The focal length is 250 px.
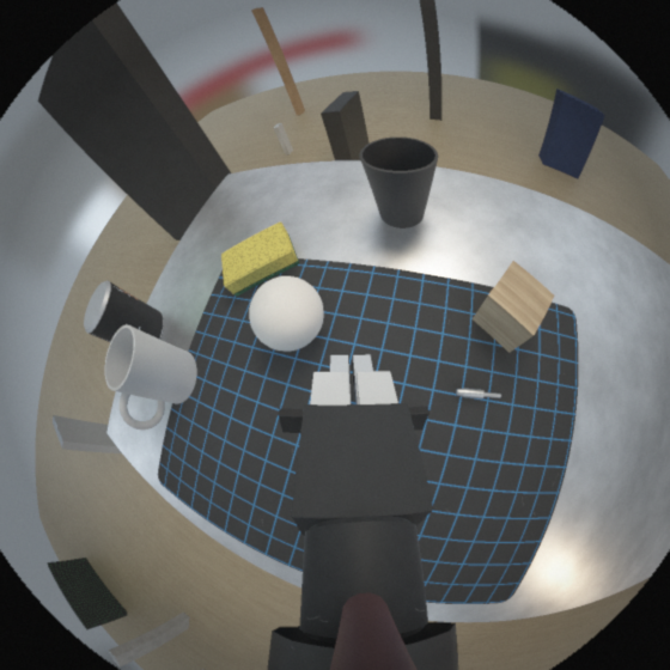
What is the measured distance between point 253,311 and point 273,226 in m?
0.135

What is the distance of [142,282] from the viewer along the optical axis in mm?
1426

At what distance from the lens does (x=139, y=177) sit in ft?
2.680

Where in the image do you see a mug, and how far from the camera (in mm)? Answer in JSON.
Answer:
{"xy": [147, 372], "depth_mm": 191}

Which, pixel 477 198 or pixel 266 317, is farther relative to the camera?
pixel 477 198

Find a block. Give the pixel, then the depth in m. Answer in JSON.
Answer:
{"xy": [515, 308], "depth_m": 0.156}

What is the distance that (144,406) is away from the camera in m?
0.270

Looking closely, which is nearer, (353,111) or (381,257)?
(381,257)

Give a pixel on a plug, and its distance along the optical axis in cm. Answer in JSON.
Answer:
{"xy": [475, 394], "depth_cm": 18.1}

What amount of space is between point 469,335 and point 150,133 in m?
1.227

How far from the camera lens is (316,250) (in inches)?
11.00

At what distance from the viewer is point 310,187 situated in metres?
0.327

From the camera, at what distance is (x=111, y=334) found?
0.223 m

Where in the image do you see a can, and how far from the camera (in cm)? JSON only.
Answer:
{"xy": [119, 312], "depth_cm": 22.3}

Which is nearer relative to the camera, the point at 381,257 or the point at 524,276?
the point at 524,276

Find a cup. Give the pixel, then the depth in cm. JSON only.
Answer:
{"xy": [400, 187], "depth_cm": 19.8}

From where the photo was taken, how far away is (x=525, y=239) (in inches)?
8.75

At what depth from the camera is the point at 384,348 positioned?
8.70 inches

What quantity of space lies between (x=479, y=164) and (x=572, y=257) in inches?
56.45

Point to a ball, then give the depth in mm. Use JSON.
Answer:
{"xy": [286, 314], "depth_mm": 185}

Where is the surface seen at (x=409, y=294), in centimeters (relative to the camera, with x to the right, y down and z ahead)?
(7.3, -3.9, 23.3)

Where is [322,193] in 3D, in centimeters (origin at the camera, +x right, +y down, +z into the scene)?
(-1.8, -20.4, 31.6)

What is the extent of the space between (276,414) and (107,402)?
1.841m
